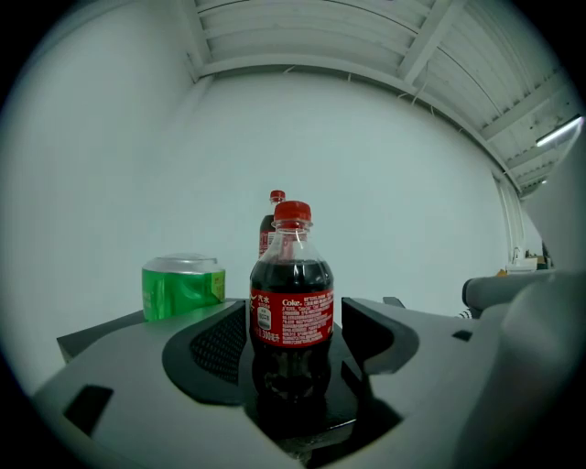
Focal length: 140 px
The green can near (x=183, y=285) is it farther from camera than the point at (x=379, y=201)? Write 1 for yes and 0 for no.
0
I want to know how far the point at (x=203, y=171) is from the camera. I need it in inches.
21.7in
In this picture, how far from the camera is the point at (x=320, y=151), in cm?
57.8cm
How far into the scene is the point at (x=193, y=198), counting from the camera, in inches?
20.8in
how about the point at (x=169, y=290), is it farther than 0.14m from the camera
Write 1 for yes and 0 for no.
0
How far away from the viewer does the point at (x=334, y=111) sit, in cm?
63.6cm
